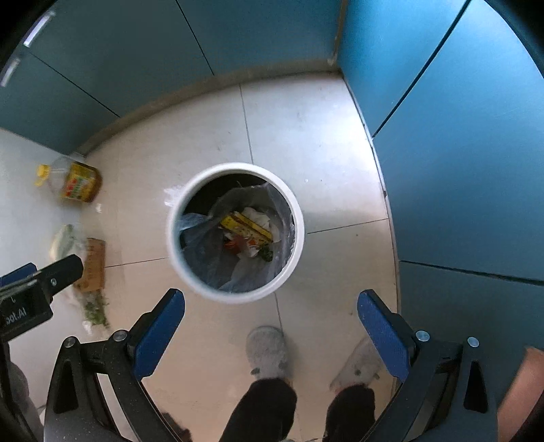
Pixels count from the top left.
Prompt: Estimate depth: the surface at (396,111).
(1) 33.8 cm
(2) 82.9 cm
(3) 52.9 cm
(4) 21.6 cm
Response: 1

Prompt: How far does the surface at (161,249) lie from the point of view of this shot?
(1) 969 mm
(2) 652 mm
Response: 2

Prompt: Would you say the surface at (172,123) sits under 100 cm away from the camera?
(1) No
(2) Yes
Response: 2

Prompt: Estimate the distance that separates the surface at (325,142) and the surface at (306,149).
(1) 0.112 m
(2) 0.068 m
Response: 2

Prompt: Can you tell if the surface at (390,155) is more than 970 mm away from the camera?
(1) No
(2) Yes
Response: 1

